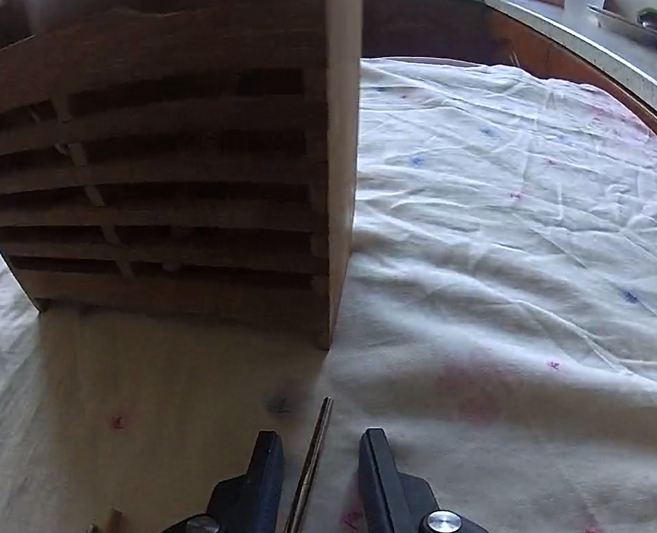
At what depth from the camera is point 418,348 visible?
0.15 m

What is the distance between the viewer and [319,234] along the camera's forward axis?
0.382 ft

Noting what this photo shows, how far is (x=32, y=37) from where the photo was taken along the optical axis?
0.266 ft

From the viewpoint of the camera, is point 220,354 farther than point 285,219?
Yes

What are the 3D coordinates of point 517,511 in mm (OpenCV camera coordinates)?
(56, 69, 102)

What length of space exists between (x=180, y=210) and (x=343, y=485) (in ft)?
0.30

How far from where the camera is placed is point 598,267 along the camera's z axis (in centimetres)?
18.0

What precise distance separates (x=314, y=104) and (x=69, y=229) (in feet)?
0.33

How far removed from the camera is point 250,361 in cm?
14.4

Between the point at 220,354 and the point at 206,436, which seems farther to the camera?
the point at 220,354

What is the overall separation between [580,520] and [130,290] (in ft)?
0.56

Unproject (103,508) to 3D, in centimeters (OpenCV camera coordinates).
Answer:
(-6.9, 7.1, 10.2)

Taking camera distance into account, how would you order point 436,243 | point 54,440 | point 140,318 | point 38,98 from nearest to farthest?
point 38,98 → point 54,440 → point 140,318 → point 436,243

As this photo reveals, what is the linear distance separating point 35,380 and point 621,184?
35.1cm

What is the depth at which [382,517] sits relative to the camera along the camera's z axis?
0.258 feet

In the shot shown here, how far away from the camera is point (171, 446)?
11.9 cm

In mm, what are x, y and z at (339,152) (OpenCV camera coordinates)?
(3, -31, 114)

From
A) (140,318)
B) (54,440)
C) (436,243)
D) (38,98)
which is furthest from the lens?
(436,243)

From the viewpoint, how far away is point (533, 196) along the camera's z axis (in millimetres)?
223

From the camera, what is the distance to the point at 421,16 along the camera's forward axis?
0.99 metres

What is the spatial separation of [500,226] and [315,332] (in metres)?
0.11

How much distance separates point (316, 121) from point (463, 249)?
0.11m

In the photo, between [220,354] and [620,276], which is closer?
[220,354]
